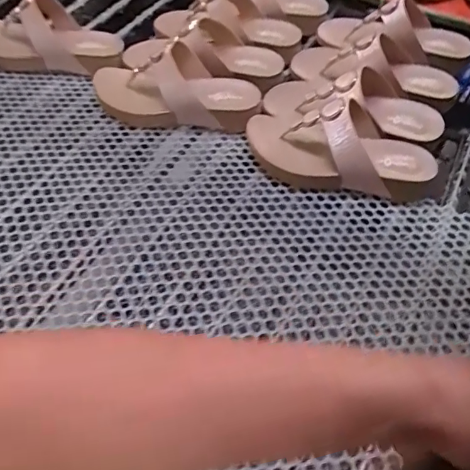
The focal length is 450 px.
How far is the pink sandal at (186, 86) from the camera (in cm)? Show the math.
Opposite edges: (92, 83), (261, 92)
Actual size: about 22.9 cm
Apparent size = sqrt((261 - 92)^2 + (92 - 83)^2) = 169 px
Depth = focal length * actual size / apparent size = 450 * 22.9 / 169 = 61.0 cm
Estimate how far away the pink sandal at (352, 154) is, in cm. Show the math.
Opposite edges: (247, 136), (437, 162)
Actual size: about 23.4 cm
Apparent size = sqrt((437 - 247)^2 + (162 - 136)^2) = 192 px
Depth = focal length * actual size / apparent size = 450 * 23.4 / 192 = 54.8 cm
